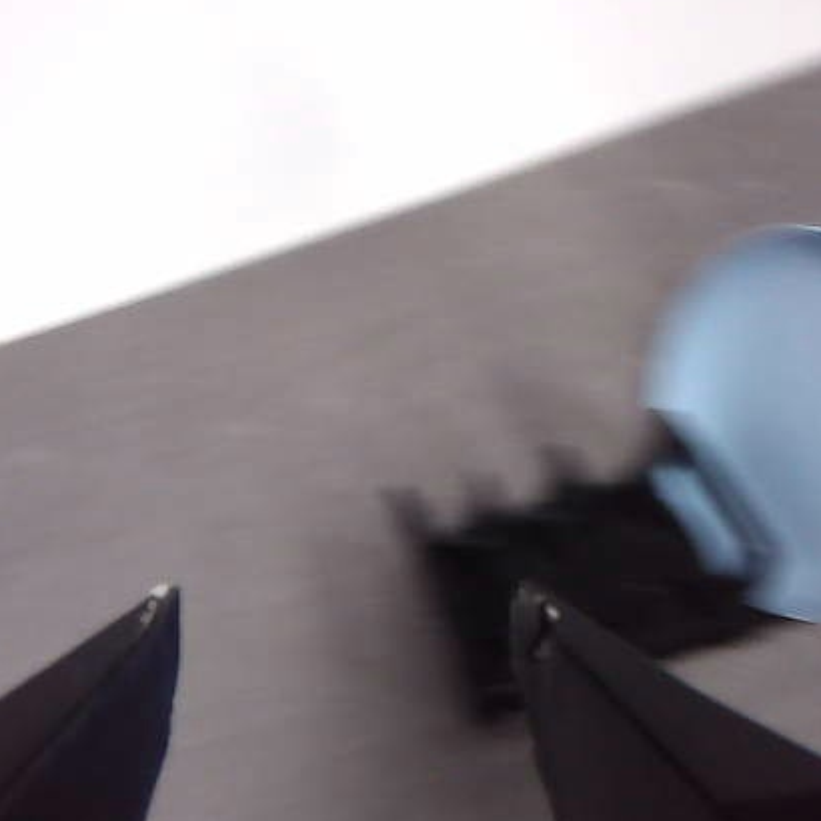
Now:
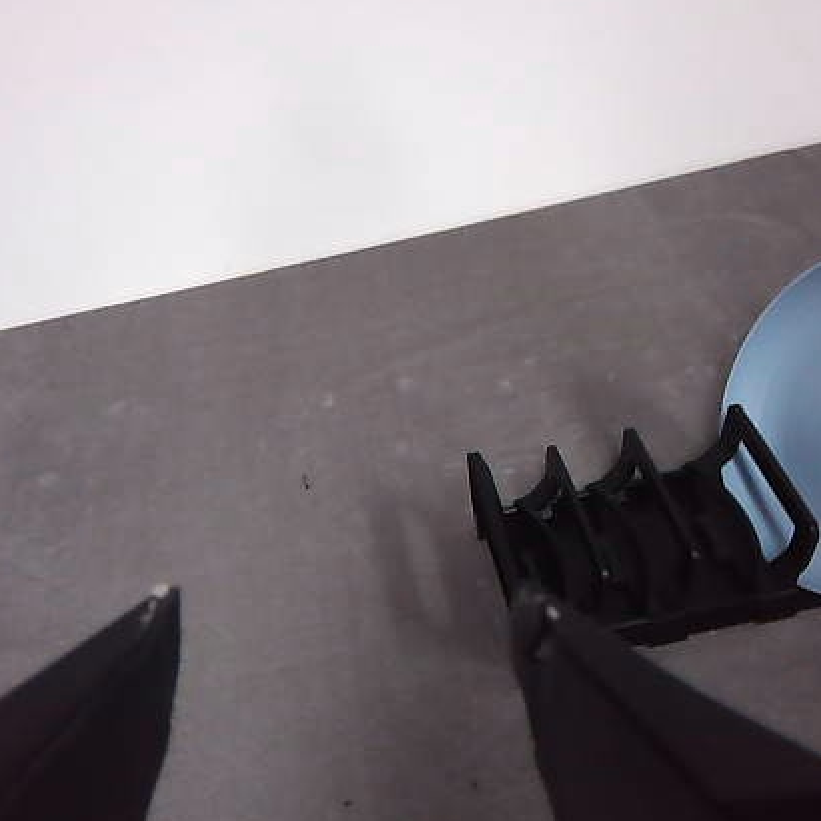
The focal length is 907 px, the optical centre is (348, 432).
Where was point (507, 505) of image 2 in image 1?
[449, 532]
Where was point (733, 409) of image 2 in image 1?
[677, 412]
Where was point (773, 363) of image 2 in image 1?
[707, 360]
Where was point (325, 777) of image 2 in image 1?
out of view
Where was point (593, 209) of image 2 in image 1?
[510, 188]
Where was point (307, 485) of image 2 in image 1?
[234, 527]
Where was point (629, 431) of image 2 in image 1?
[563, 448]
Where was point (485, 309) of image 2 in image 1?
[406, 310]
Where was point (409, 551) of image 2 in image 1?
[347, 592]
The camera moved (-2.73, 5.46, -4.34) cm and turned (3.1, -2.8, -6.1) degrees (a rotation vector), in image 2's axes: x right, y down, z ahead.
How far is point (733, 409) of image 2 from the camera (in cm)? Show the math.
Match in image 1: (677, 412)
Lens distortion: small
Corrected for the turn = (677, 412) rotated by (-3.1, 2.8, 6.1) degrees = (726, 499)
Parallax in y = 499 - 409 = 90 px
Pixels from centre = 499 - 432 = 67 px
Depth = (focal length × move down - pixels from centre × move ahead) / parallax = (907 × 5.46 - 67 × (-4.34)) / 90 = (4952.22 - (-290.78)) / 90 = 5243 / 90 = 58.3 cm
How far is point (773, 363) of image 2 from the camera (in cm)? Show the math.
Match in image 1: (707, 360)
Lens distortion: small
Corrected for the turn = (707, 360) rotated by (-3.1, 2.8, 6.1) degrees = (762, 450)
Parallax in y = 450 - 363 = 87 px
Pixels from centre = 450 - 432 = 18 px
Depth = (focal length × move down - pixels from centre × move ahead) / parallax = (907 × 5.46 - 18 × (-4.34)) / 87 = (4952.22 - (-78.12)) / 87 = 5030.34 / 87 = 57.8 cm
